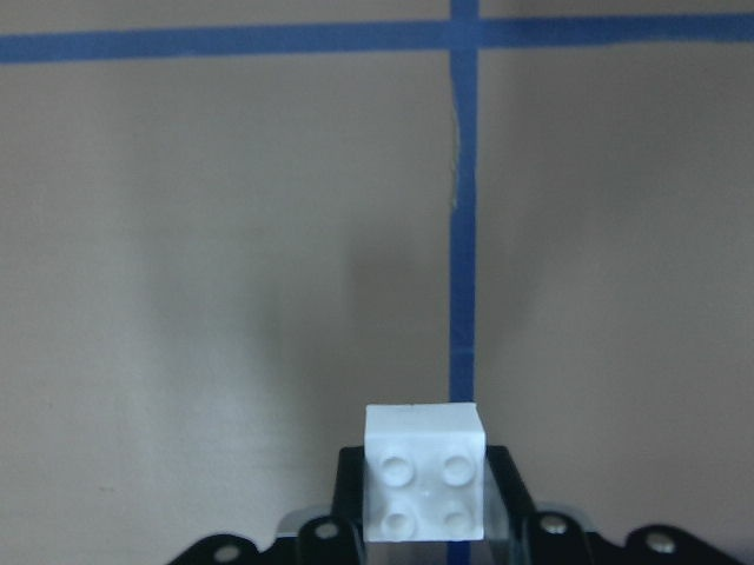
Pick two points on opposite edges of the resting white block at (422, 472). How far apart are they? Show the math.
Actual size ≈ 3.0 cm
Endpoints: (366, 472), (482, 472)
Size in the image = 482 − 366 = 116 px
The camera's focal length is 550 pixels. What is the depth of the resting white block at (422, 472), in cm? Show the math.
Distance from the camera = focal length × actual size ÷ size in the image = 550 × 3.0 ÷ 116 = 14.2 cm
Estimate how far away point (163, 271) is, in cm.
21.1
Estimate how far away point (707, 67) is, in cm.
19.1
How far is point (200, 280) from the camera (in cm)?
21.2
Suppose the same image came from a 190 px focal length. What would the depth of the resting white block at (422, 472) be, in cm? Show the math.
Distance from the camera = focal length × actual size ÷ size in the image = 190 × 3.0 ÷ 116 = 4.9 cm
